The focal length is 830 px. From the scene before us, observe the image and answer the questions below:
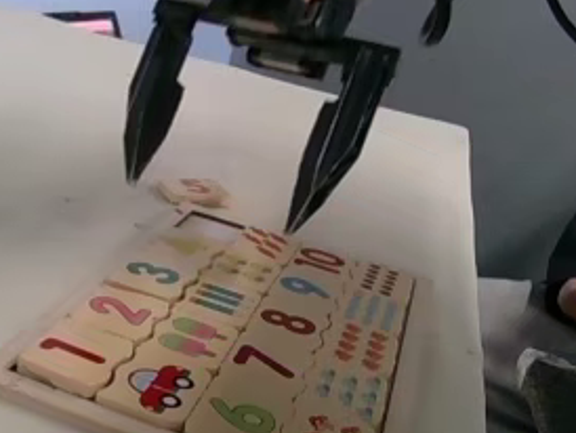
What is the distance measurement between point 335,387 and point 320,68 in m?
0.166

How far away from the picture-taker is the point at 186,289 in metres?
0.329

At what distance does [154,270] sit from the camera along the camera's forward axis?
13.26 inches

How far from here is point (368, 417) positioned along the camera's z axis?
0.896 ft

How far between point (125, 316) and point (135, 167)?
0.132 meters

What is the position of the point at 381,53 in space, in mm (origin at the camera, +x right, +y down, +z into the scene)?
(39, -70, 375)

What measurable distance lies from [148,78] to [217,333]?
0.496 ft

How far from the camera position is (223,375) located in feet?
0.893

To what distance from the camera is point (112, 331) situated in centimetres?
28.0

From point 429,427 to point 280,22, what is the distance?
7.12 inches

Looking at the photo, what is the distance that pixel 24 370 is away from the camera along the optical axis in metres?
0.244

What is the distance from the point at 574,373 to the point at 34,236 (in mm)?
285

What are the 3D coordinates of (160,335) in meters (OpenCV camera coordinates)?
(-0.045, 0.042, 0.286)

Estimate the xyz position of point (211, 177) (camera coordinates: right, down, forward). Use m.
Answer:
(-0.045, -0.022, 0.482)

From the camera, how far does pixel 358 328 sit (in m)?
0.335

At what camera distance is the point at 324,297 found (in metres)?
0.355

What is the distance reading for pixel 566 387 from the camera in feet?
0.324
